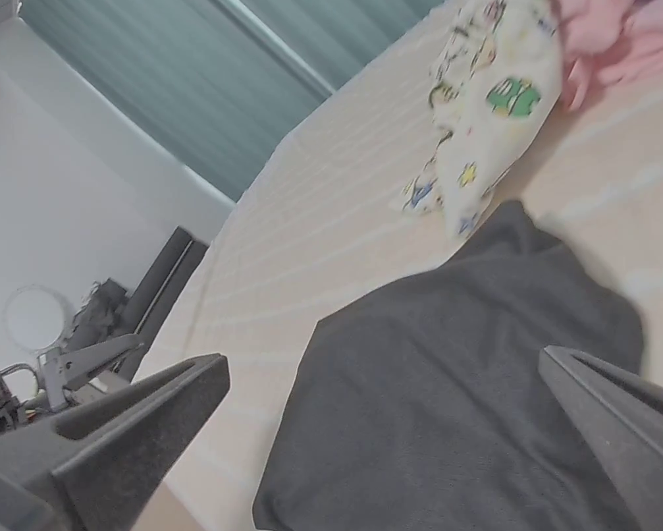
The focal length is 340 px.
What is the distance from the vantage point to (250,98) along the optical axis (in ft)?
6.472

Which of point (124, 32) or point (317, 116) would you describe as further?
point (124, 32)

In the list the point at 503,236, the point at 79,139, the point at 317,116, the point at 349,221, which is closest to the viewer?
the point at 503,236

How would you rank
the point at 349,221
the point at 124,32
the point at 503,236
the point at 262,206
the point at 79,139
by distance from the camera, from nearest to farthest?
the point at 503,236
the point at 349,221
the point at 262,206
the point at 124,32
the point at 79,139

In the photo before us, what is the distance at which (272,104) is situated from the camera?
196.2 cm

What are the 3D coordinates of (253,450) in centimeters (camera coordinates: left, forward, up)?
(9.3, 38.9, -21.8)

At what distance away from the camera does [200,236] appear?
2.806m

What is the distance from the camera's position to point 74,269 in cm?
229.8

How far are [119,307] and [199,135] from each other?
1.387 m

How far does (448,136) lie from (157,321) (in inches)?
101.02

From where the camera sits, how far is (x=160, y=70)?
1.976 metres

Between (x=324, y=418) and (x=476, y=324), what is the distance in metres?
0.144

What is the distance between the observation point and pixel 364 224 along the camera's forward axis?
0.479m

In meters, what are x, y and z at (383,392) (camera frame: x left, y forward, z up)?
(-0.035, 0.242, -0.092)

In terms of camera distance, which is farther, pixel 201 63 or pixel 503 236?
pixel 201 63

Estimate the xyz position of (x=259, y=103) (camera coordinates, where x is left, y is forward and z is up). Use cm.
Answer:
(47.8, 198.6, 100.1)

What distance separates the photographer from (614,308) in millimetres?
149

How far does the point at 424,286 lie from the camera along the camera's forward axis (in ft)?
0.877

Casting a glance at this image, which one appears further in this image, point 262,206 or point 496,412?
point 262,206

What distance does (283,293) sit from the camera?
0.573 meters

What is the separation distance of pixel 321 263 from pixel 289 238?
20.2cm

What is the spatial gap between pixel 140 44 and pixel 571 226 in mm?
2599

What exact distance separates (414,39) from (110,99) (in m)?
2.645
